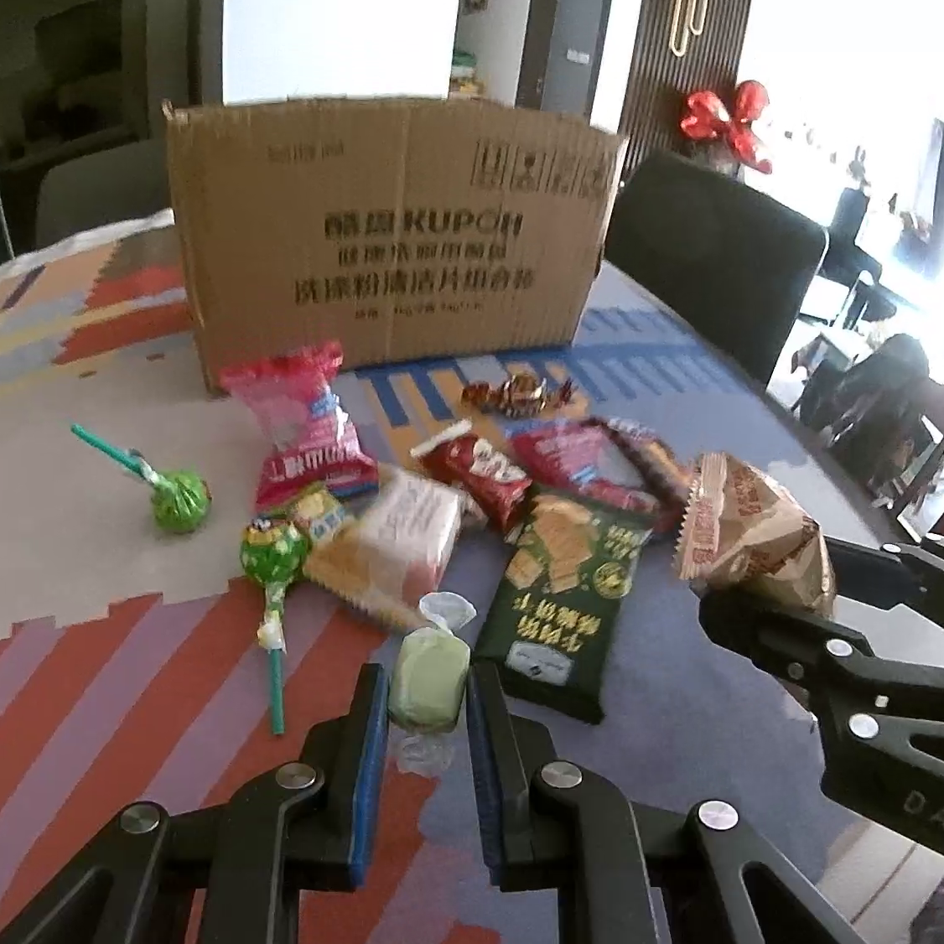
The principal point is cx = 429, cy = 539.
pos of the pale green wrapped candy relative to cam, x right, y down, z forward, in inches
[0.0, 1.2, 4.4]

